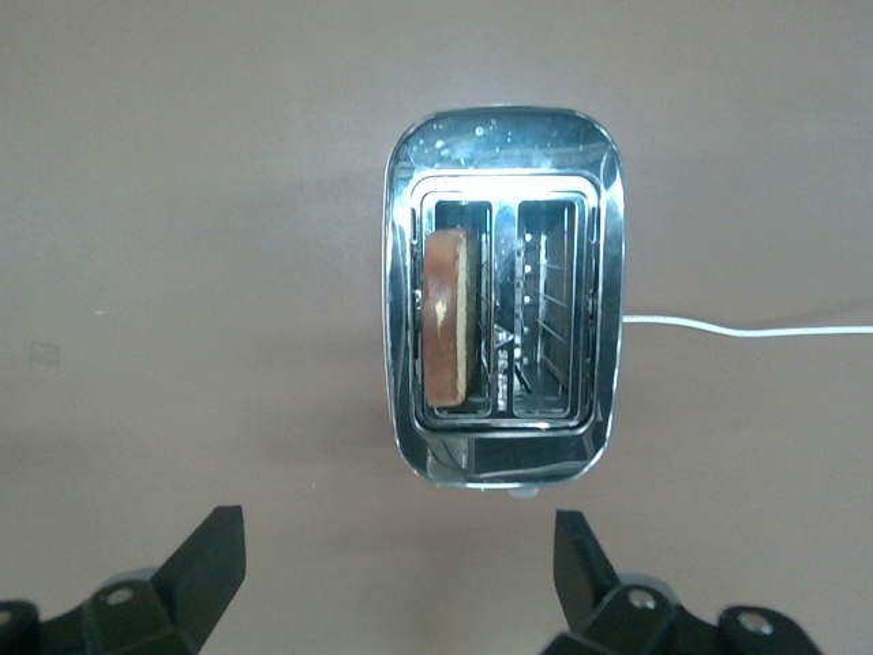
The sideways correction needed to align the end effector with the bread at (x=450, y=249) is 2 cm to the right.
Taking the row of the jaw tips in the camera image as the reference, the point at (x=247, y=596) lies below it.
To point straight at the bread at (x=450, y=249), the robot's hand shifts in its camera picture up.
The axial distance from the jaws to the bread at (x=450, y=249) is 13 cm.
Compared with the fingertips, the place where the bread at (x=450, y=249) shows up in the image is higher.
